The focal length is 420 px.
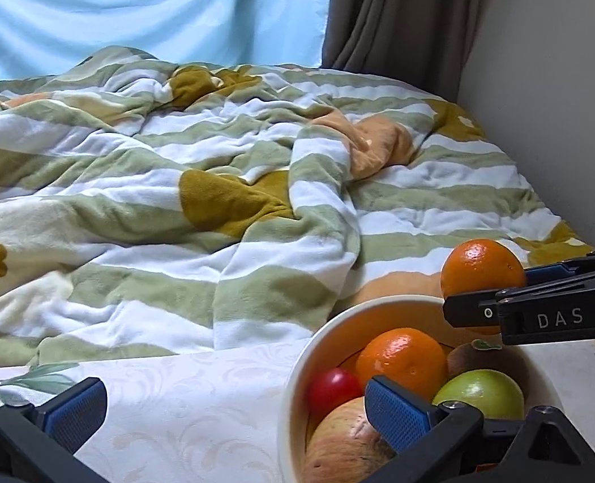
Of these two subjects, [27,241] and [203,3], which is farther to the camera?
[203,3]

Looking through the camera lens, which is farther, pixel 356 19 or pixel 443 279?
pixel 356 19

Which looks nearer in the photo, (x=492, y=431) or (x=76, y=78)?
(x=492, y=431)

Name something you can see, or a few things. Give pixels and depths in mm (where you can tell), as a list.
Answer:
- rumpled green-and-white striped blanket (123, 196): 566 mm
- wall (587, 60)
- cream bowl (295, 388): 214 mm
- green apple (482, 392): 187 mm
- pinkish apple (341, 451): 163 mm
- small red fruit (333, 387): 220 mm

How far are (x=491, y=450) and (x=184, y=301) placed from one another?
0.447 metres

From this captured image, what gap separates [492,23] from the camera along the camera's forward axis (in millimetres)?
1021

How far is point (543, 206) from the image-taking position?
774 millimetres

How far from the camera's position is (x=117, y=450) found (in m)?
0.200

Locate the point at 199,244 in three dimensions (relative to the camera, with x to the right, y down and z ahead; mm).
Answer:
(-135, 3, 575)

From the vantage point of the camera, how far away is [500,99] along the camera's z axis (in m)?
1.066

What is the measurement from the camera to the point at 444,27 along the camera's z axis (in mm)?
1156

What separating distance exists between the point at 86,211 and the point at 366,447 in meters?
0.510

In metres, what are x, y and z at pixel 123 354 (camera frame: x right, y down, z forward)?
(-0.184, 0.119, 0.412)

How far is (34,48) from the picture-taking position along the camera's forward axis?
101.4 centimetres

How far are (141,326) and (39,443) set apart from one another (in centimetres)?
39.5

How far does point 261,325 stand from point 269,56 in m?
1.120

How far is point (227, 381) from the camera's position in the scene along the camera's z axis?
0.249 metres

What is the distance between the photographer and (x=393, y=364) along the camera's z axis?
21.8 cm
